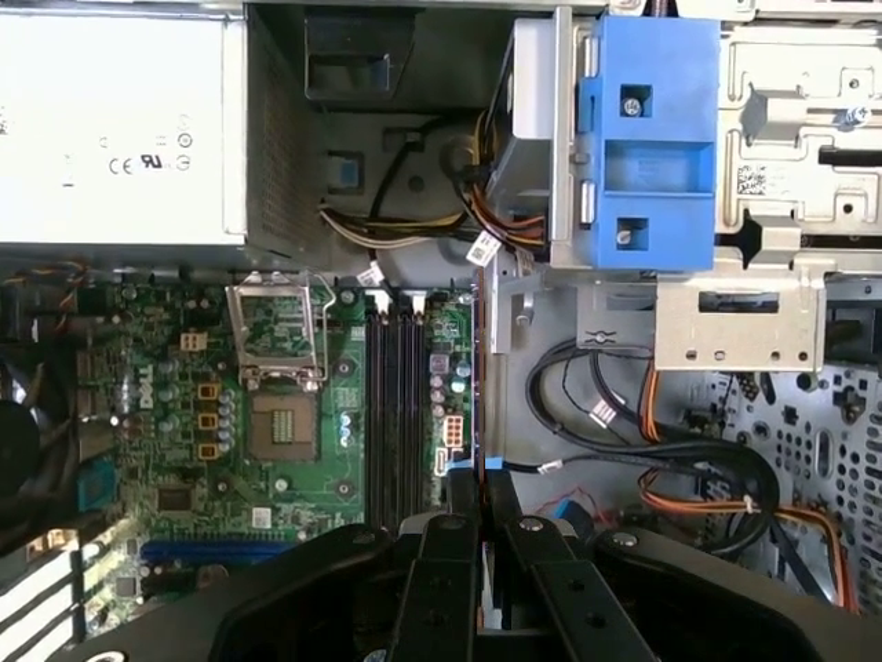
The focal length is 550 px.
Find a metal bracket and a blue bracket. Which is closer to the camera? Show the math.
Metal bracket: at (305, 368), depth ~ 32.6 cm
Blue bracket: at (648, 106), depth ~ 17.9 cm
Comparison: 17.9 < 32.6
Closer to the camera: blue bracket
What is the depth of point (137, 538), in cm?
33.6
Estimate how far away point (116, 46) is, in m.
0.18
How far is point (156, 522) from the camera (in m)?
0.34
